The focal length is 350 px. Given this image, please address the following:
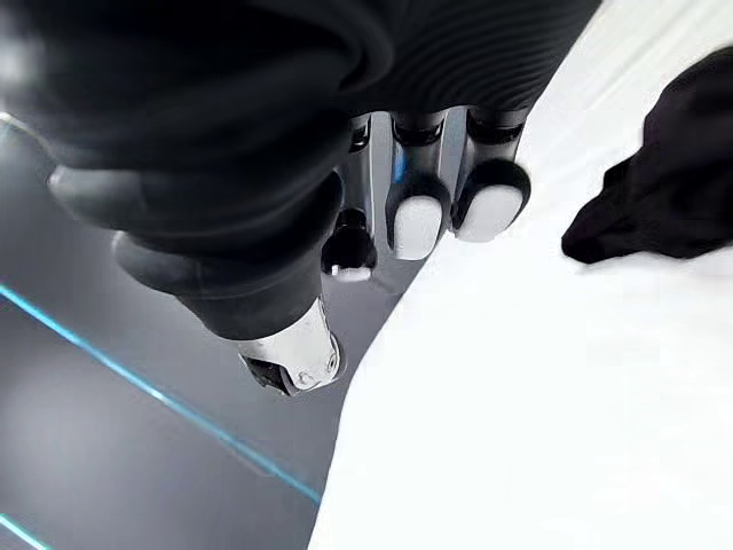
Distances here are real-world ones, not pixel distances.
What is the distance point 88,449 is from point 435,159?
52.67 inches

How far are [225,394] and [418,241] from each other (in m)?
1.16

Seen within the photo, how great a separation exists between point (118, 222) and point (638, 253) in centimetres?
24.6

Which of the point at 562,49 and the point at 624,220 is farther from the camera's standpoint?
the point at 624,220

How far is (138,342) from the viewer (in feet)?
3.66

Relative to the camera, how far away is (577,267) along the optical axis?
0.25 metres

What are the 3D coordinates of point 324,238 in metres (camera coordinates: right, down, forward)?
(-0.007, -0.011, 0.077)

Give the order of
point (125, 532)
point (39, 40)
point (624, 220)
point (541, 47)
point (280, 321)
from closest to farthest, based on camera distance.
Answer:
1. point (39, 40)
2. point (541, 47)
3. point (280, 321)
4. point (624, 220)
5. point (125, 532)

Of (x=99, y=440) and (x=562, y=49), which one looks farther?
(x=99, y=440)

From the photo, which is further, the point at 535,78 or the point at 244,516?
the point at 244,516

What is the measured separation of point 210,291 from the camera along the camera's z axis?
2.83 inches

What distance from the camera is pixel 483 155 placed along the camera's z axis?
0.10m

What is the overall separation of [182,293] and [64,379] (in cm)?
133.5

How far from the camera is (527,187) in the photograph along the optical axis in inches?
4.12

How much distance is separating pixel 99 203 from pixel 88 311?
4.411ft

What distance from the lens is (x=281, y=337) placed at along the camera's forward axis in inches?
4.18

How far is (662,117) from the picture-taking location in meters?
0.15

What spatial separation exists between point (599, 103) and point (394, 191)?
47.8 cm

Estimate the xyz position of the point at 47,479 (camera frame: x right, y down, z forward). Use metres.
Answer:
(-0.905, 0.561, 0.988)

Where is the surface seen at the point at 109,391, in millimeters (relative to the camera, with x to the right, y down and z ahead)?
(-769, 322, 1069)

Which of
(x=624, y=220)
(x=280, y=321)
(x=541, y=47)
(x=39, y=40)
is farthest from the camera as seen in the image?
(x=624, y=220)

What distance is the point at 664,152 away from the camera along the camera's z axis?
0.15 m

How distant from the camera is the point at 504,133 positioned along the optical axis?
0.320 feet
